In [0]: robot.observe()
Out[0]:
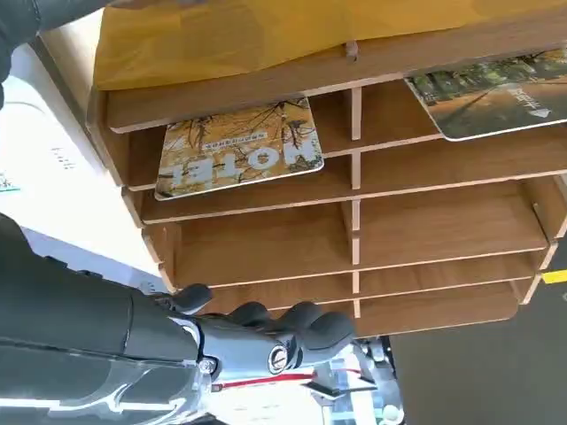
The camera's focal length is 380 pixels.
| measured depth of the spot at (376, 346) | 196.0 centimeters |
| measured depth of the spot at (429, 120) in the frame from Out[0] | 15.8 centimeters |
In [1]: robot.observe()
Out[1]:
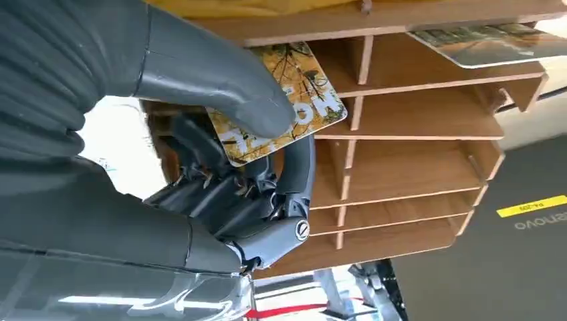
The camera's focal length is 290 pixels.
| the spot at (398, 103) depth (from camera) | 16.6 centimeters |
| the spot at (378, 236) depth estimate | 24.2 centimeters |
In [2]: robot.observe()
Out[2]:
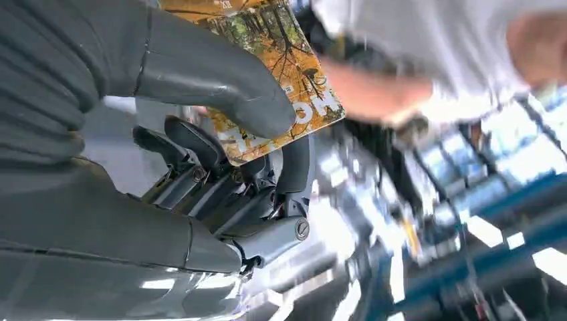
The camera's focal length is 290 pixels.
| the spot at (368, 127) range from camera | 202.7 centimeters |
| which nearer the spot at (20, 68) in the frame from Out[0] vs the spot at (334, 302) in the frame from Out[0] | the spot at (20, 68) in the frame from Out[0] |
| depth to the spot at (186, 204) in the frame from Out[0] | 17.6 centimeters |
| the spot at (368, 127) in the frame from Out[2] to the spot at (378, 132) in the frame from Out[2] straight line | 7.8 centimeters |
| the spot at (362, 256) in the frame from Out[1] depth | 23.9 centimeters |
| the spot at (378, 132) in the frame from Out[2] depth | 202.6 centimeters |
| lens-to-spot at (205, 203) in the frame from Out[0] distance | 17.7 centimeters |
